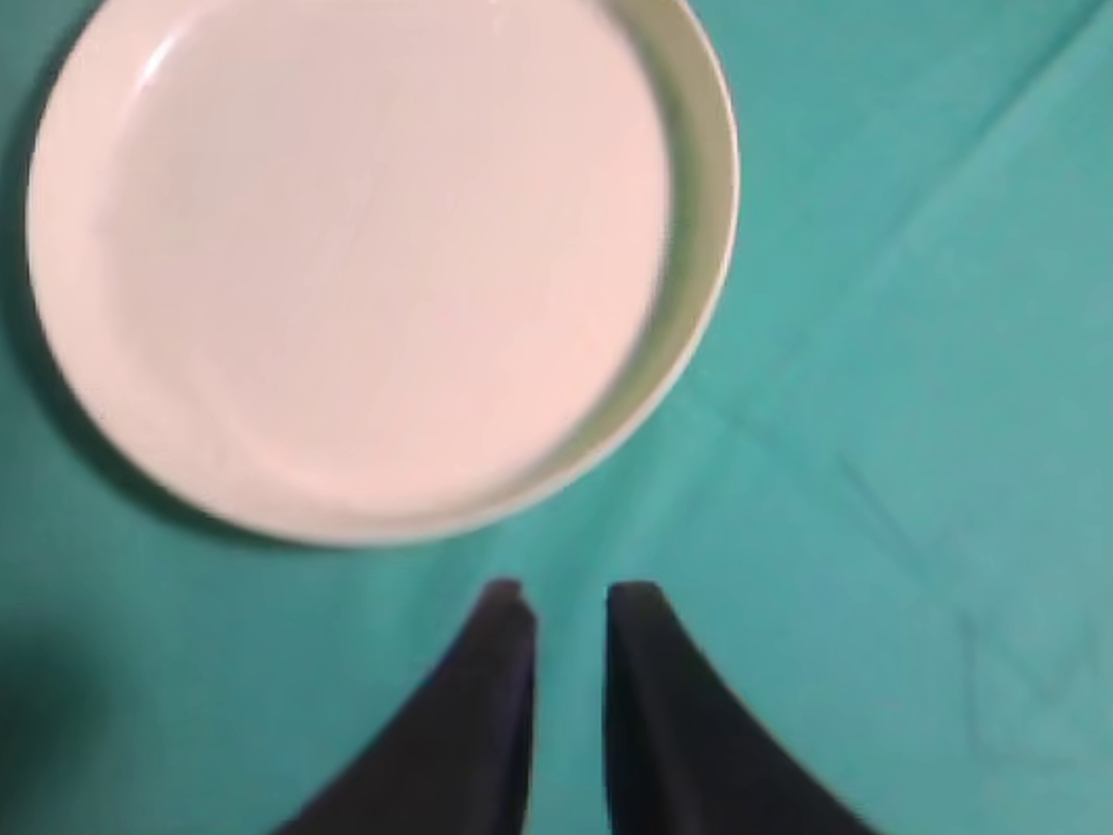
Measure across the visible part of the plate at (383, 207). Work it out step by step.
Real size ≈ 20.1 cm
Edge pixels: (26, 216), (736, 216)
Apparent size = 736 - 26 = 710 px
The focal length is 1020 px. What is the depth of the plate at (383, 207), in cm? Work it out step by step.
Depth = focal length × real size / apparent size = 1020 × 20.1 / 710 = 28.9 cm
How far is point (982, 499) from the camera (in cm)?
28.1
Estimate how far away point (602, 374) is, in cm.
28.9
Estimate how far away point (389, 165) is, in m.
0.309
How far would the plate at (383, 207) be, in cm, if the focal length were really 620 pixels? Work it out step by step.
Depth = focal length × real size / apparent size = 620 × 20.1 / 710 = 17.6 cm
